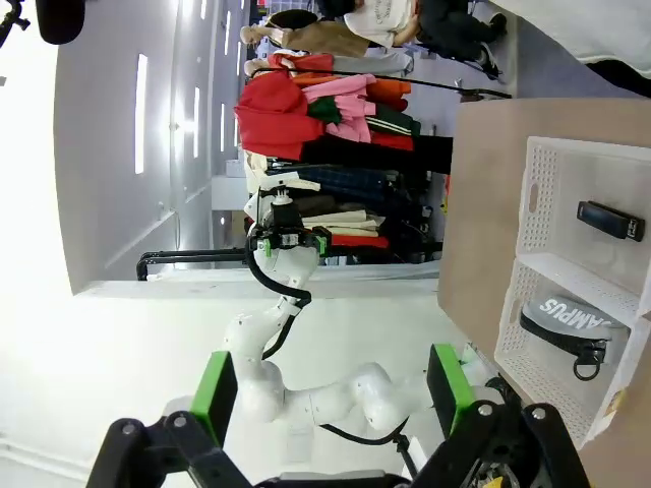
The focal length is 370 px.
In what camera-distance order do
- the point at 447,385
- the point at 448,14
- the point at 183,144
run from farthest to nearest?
1. the point at 183,144
2. the point at 448,14
3. the point at 447,385

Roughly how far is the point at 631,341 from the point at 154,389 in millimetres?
2369

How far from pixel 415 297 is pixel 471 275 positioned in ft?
3.789

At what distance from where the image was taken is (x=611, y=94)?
1.111 metres

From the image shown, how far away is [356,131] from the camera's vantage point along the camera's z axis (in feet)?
5.784

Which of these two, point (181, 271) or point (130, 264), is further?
point (130, 264)

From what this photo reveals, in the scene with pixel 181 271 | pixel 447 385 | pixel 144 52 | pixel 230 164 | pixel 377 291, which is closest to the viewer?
pixel 447 385

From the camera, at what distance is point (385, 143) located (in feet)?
5.985

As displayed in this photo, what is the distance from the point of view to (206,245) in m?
5.617

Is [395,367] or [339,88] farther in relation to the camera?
[395,367]

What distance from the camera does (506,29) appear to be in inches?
69.02

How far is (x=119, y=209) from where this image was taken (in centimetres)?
255.0

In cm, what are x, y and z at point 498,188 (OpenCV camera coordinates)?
(38.1, -13.7, 75.6)

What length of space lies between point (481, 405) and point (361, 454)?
2.649 meters

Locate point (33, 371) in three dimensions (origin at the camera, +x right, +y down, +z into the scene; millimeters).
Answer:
(-2138, 882, 1964)

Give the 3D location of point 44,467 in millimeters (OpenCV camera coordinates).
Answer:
(-2707, 2074, 2306)

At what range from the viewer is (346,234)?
2.031m

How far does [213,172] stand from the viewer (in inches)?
232.68

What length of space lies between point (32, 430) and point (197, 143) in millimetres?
4282

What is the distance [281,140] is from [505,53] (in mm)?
1424

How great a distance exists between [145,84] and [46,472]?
3.809 metres

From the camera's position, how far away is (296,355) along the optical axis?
201.4 cm

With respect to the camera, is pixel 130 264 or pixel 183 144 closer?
pixel 130 264
